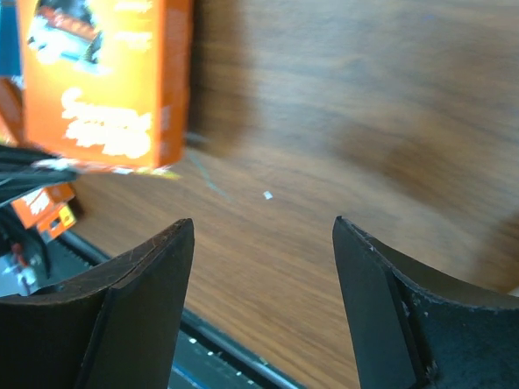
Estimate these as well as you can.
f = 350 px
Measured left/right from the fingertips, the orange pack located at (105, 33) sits eighty-five millimetres left.
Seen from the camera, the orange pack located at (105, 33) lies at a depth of one hundred eighty-five millimetres.
